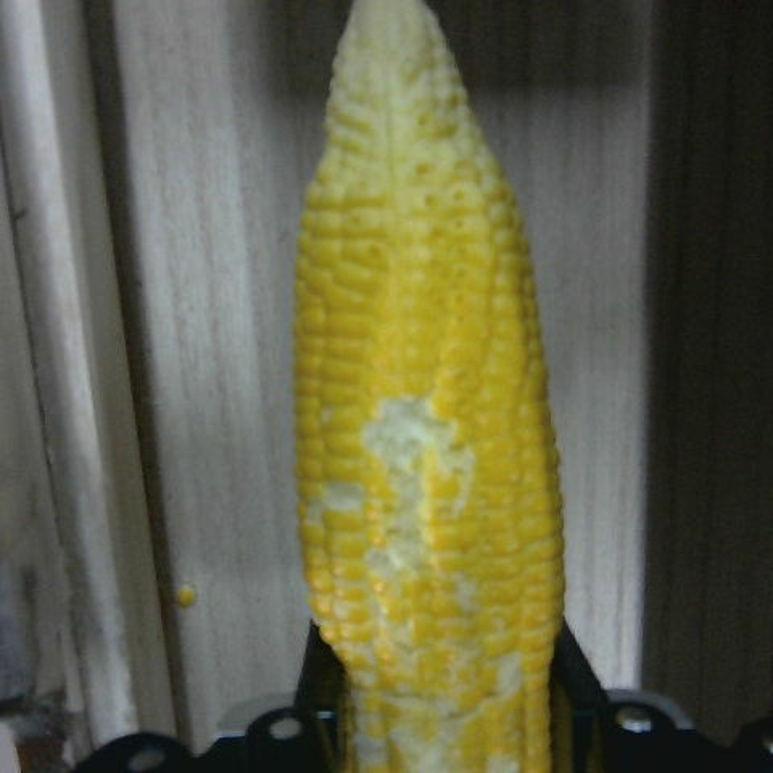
What's the distance from the claw tips to the corn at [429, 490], in centimeters? No need to be exact. Tell me briefly. -> My estimate: 6 centimetres.
